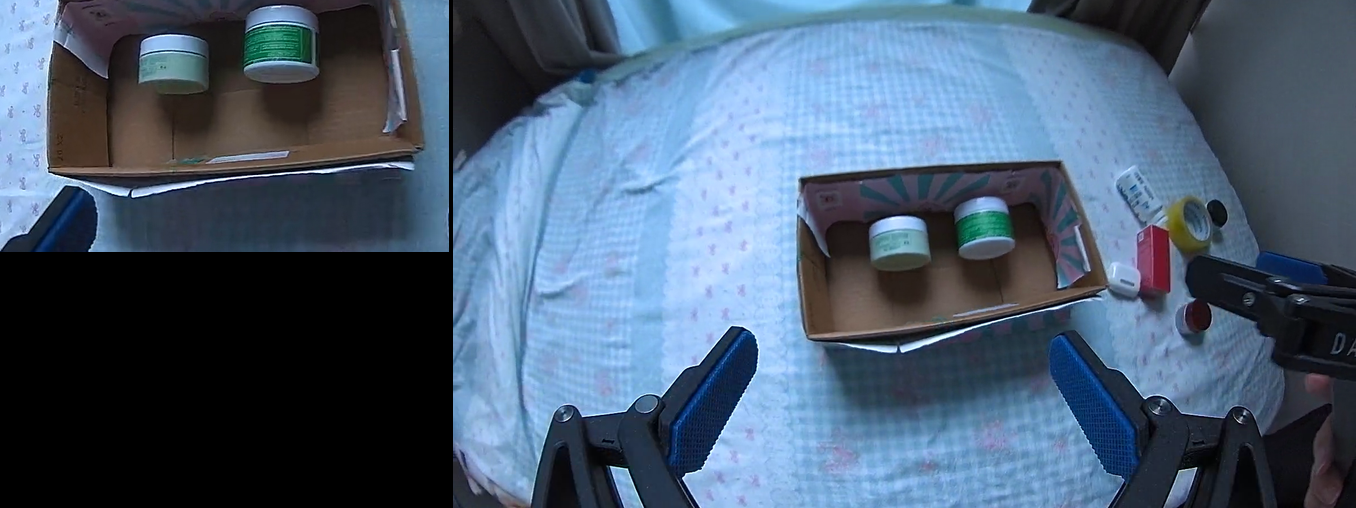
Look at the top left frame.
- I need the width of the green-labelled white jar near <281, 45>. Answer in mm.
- About 64 millimetres, judging by the image.
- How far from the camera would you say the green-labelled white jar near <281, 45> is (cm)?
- It's 35.5 centimetres away.
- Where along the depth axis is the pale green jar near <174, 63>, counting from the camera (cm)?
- The camera is 37.2 centimetres from the pale green jar near <174, 63>.
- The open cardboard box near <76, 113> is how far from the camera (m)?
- Its depth is about 0.374 metres.
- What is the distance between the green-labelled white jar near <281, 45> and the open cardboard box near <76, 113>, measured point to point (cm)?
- Approximately 20.9 centimetres.
